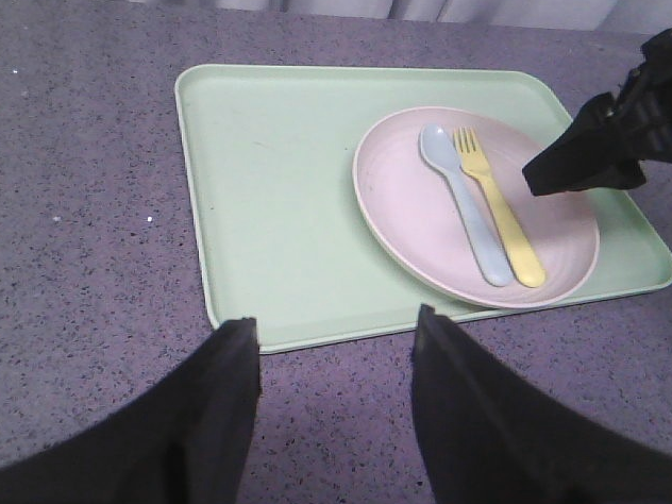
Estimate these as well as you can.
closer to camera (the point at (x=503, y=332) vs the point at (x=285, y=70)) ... The point at (x=503, y=332).
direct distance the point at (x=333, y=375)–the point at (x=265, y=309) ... 2.4 inches.
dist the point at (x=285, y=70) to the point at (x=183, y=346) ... 10.7 inches.
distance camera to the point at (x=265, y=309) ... 13.2 inches.
